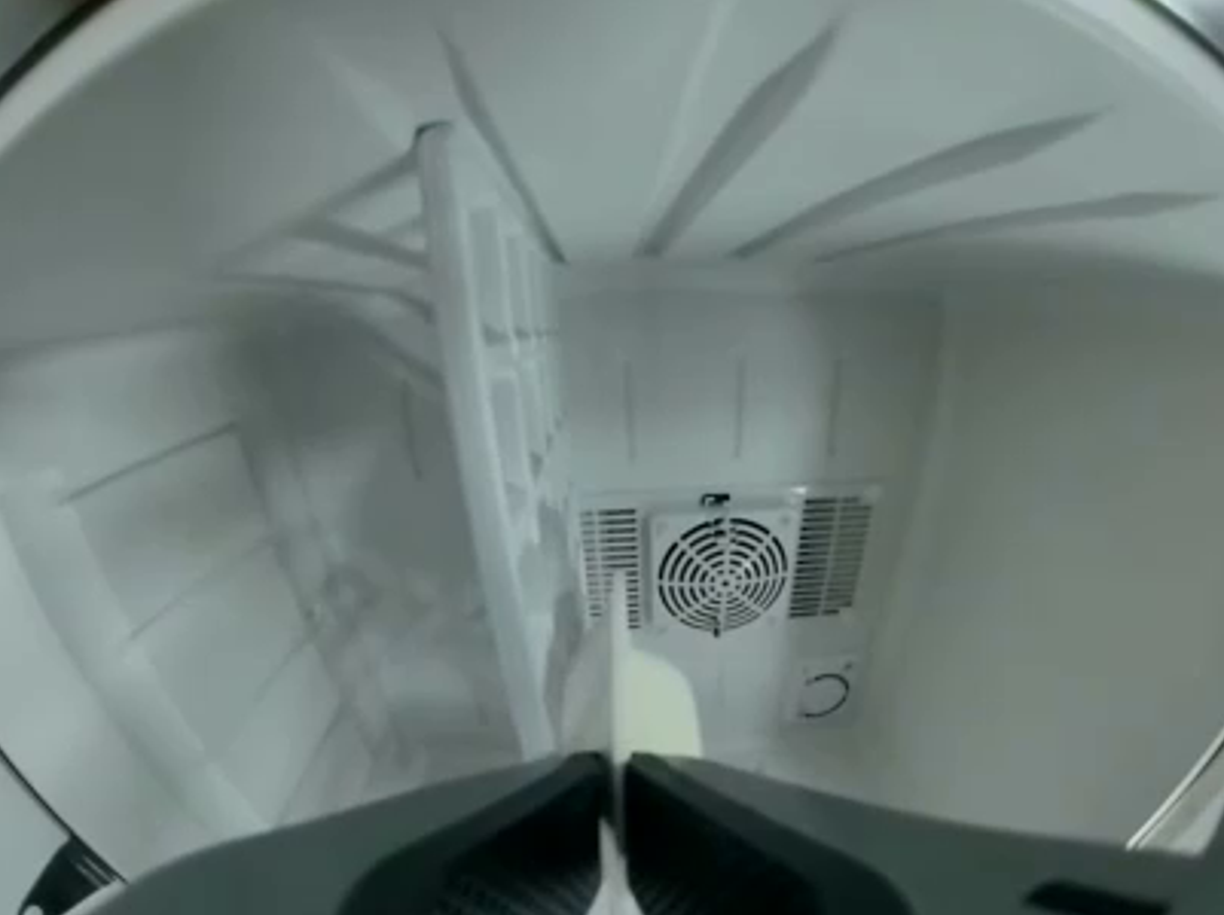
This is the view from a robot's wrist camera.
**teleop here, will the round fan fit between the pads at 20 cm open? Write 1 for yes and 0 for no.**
1

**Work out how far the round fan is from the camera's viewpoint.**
about 27.4 cm

